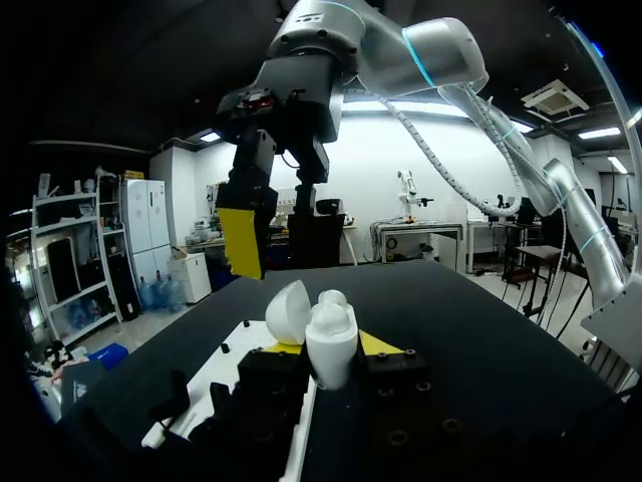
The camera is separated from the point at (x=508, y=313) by 27.6 cm.
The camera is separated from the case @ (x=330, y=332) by 8.7 cm.
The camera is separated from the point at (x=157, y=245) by 241.3 cm.
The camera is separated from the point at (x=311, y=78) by 11.5 cm.
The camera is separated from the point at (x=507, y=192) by 270.5 cm.
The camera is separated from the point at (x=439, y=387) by 17.7 cm.
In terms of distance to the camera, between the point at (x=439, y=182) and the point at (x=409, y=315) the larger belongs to the point at (x=439, y=182).
